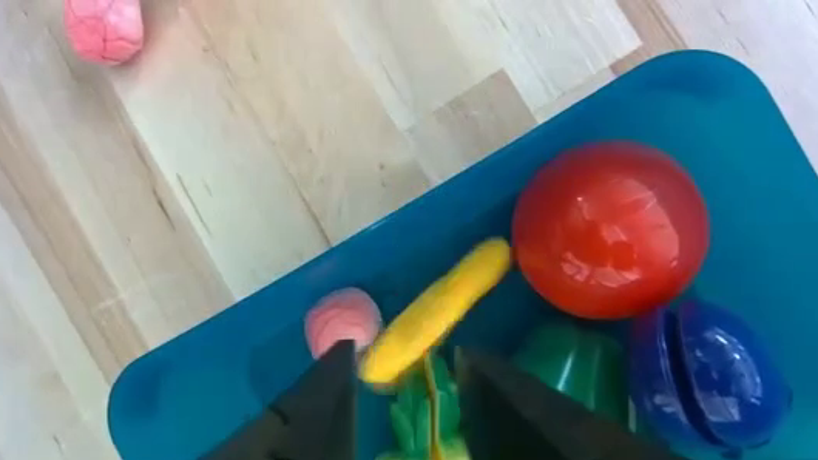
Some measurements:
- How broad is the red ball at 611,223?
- That'd be about 53 millimeters.
